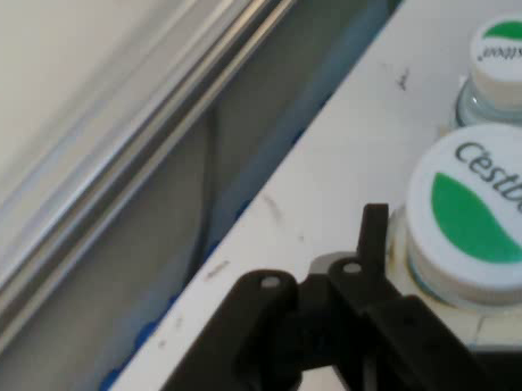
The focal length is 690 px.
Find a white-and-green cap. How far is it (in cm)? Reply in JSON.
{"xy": [497, 214], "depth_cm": 14.2}
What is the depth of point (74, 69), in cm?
56.3
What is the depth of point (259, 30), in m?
0.607
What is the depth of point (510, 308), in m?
0.141
